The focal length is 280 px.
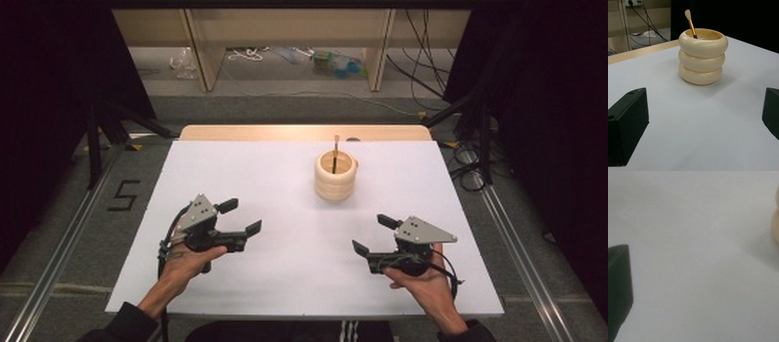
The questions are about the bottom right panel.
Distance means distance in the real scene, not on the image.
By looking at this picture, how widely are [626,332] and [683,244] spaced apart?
113 mm

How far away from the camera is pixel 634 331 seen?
0.219m

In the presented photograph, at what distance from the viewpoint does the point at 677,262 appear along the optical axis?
0.275 meters

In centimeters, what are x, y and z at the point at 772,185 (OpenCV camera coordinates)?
(11.5, -10.4, 39.5)

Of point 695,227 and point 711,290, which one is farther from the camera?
point 695,227

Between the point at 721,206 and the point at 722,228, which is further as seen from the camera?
the point at 721,206

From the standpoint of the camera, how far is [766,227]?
31.7 centimetres

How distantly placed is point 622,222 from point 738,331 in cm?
19.0

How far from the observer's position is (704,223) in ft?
1.065

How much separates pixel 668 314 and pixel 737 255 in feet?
0.313

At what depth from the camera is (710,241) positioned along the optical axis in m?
0.298

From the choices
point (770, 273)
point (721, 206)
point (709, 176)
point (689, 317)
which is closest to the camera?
point (689, 317)

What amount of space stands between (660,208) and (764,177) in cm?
17.3

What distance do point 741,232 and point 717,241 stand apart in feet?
0.108

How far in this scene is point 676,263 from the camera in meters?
0.274

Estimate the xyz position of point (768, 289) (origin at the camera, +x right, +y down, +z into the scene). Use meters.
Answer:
(0.067, 0.029, 0.247)

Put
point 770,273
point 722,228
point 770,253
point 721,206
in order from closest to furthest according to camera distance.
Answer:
point 770,273, point 770,253, point 722,228, point 721,206

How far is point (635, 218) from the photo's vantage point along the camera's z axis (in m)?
0.334

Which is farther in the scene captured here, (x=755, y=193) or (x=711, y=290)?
(x=755, y=193)

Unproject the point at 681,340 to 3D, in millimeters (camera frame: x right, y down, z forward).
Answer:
(-9, 62, 212)

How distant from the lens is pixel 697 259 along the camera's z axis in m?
0.278

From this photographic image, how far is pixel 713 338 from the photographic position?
211 mm

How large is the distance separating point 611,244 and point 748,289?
0.500 ft
